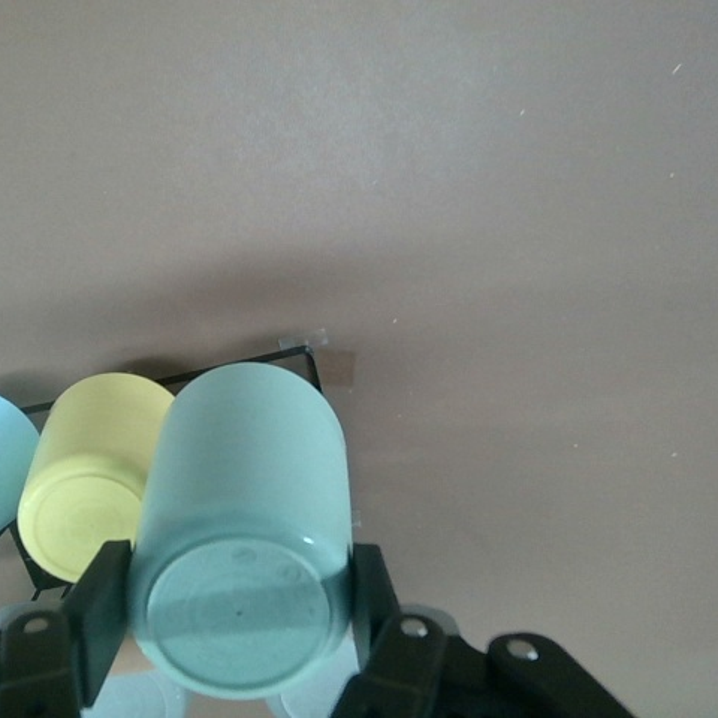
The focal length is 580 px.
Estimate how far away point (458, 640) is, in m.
0.116
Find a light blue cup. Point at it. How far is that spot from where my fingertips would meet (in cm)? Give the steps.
Where the fingertips would meet: pixel (245, 572), depth ≈ 16.4 cm
Light blue cup: pixel (241, 557), depth ≈ 13.3 cm
Forward = object depth - fingertip depth = 13.3 - 16.4 = -3.1 cm
Right of the fingertips ≈ 0.1 cm
Down from the fingertips ≈ -1.5 cm
Straight-line distance = √(forward² + right² + down²) = √((-3.1)² + 0.1² + (-1.5)²) = 3.4 cm
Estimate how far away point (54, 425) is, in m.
0.246
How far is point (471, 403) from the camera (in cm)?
37.4
